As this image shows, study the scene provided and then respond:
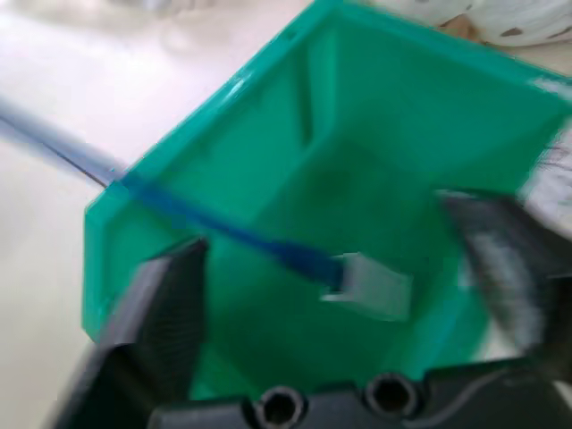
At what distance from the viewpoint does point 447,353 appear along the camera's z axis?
108mm

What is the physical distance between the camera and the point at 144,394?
0.067m

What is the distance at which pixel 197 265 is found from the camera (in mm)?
92

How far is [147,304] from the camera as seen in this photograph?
70 mm

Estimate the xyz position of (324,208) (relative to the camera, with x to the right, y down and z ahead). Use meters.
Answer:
(0.024, -0.003, 0.197)

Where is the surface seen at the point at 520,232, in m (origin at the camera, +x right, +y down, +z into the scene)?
(0.048, 0.004, 0.070)

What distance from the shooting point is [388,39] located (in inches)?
6.14

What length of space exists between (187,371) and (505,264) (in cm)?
7.2

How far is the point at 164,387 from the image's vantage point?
2.80 inches

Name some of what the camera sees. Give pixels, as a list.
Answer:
- white coupler (373, 286)
- joined blue cable (214, 224)

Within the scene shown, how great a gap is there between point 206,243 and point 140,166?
2.01 inches

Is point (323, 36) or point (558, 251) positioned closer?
point (558, 251)

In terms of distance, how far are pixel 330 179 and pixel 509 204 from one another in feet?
0.430

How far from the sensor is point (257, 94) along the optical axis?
6.09 inches

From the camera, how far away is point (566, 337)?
0.203ft

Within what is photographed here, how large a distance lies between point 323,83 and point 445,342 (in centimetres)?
13.7

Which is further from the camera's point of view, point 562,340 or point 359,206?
point 359,206

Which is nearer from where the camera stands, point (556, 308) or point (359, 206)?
point (556, 308)
